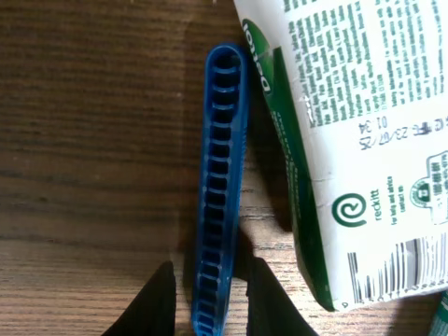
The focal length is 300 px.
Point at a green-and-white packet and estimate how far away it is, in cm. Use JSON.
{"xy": [380, 68], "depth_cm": 5.4}
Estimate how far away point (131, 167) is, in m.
0.089
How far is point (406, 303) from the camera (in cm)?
10.6
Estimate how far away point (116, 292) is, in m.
0.099
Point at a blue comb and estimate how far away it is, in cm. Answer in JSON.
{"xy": [226, 73], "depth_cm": 7.9}
